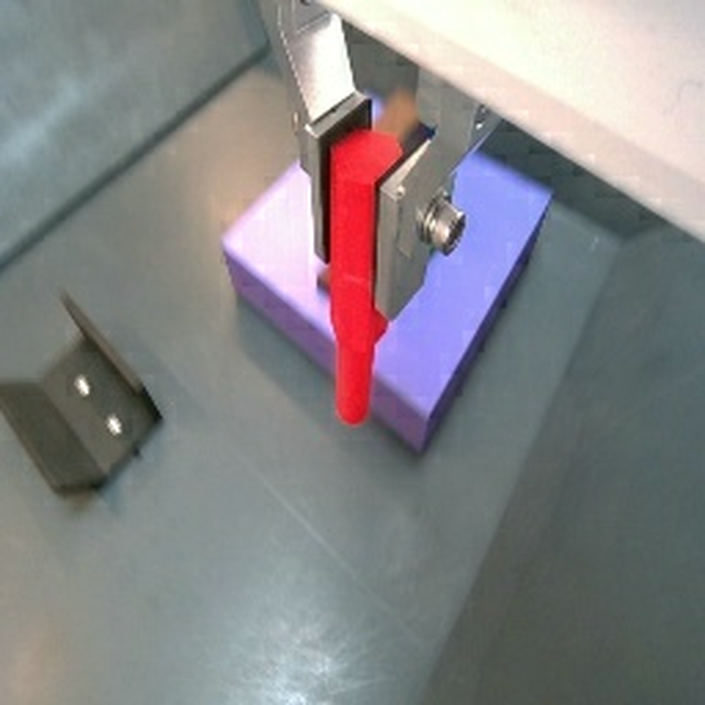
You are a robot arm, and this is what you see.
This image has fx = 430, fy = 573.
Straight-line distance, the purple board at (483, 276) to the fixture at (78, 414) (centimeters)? 37.5
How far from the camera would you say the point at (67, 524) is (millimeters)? 349
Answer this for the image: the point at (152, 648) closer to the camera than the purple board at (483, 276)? Yes.
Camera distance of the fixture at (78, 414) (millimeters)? 387
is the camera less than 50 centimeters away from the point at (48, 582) Yes.
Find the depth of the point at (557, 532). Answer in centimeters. 29.1
